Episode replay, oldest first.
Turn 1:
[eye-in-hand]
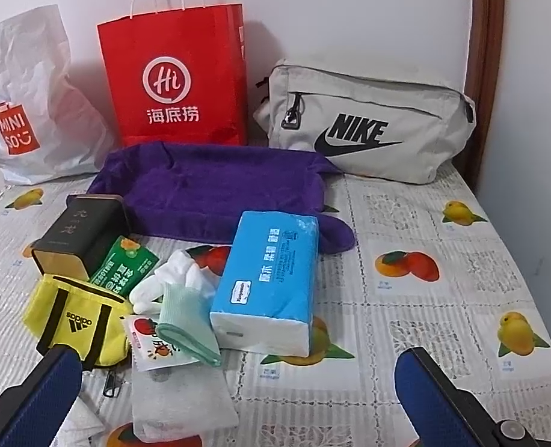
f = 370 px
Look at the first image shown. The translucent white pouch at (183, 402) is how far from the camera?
10.7 inches.
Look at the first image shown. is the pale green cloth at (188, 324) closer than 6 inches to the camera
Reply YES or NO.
NO.
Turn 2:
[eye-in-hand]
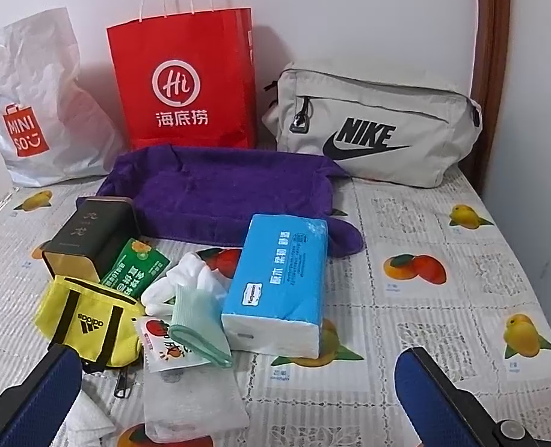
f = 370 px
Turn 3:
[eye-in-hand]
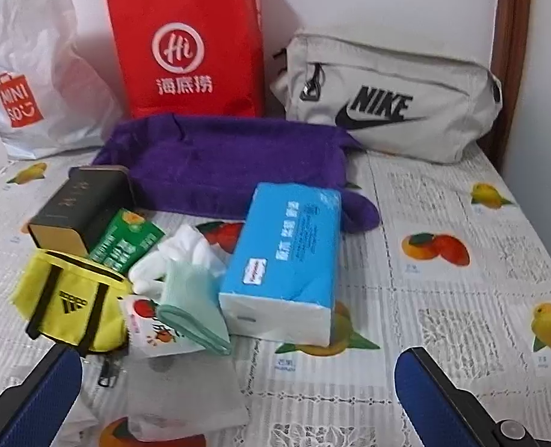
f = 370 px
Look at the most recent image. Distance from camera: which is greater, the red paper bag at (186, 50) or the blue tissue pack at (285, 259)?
The red paper bag.
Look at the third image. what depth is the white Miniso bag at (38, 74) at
18.1 inches.
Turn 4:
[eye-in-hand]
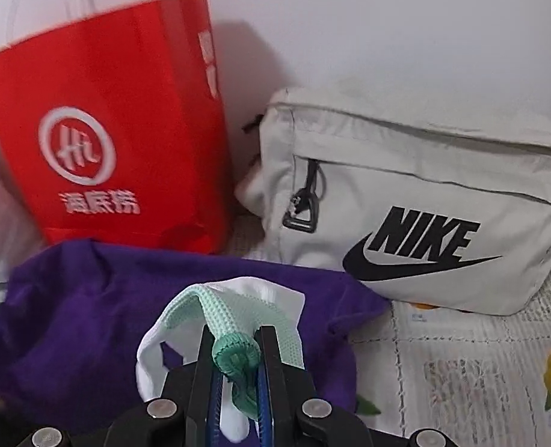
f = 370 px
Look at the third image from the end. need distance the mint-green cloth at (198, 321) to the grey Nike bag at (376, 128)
16.7 inches.
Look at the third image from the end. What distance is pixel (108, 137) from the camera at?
24.7 inches.
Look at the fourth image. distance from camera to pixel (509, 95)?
15.4 inches.
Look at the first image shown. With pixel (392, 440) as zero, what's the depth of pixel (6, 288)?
5.3 inches.
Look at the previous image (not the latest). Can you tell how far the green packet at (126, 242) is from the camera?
13.2 inches.
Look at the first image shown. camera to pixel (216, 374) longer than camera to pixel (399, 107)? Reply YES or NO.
NO.
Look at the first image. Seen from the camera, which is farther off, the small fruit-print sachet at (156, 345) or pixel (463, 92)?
Pixel (463, 92).
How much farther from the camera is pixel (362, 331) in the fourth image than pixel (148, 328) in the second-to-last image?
2.3 inches.
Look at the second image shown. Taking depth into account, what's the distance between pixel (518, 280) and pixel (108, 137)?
28.0 inches.
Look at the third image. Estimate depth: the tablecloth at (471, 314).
12.6 inches.
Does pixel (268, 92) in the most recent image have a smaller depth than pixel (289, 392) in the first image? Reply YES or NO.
NO.
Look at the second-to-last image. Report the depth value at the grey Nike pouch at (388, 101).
20.4 inches.
